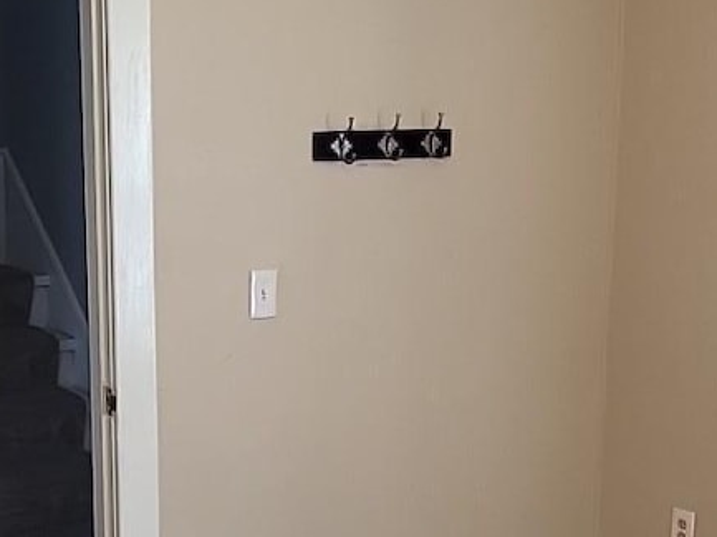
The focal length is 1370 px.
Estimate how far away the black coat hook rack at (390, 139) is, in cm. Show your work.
Edge pixels: (310, 145), (452, 139)
Actual size ≈ 36.4 cm
Size in pixels = √((452 − 310)² + (145 − 139)²) = 142 px
Distance = focal length × actual size ÷ size in pixels = 1370 × 36.4 ÷ 142 = 351.2 cm
